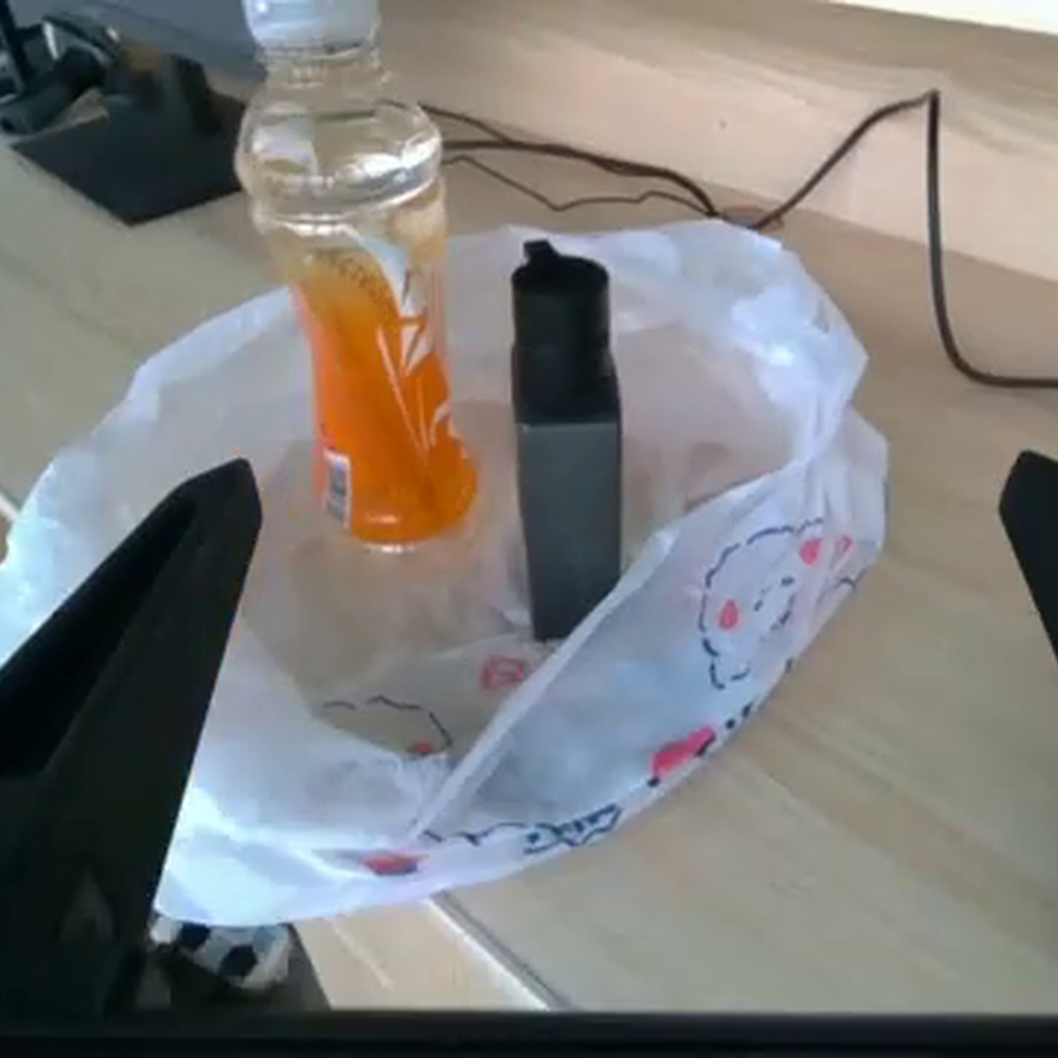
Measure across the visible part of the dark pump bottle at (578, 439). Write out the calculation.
Physical span ~ 3.2 cm
Edge pixels: (518, 443), (620, 437)
Apparent span = sqrt((620 - 518)**2 + (443 - 437)**2) = 102 px
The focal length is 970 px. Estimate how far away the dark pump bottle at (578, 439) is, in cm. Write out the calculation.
Distance from the camera = focal length * physical span / apparent span = 970 * 3.2 / 102 = 30.4 cm
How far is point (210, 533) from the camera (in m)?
0.105
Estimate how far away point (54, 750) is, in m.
0.081
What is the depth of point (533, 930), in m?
0.271
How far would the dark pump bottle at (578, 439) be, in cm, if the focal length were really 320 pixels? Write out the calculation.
Distance from the camera = focal length * physical span / apparent span = 320 * 3.2 / 102 = 10.0 cm
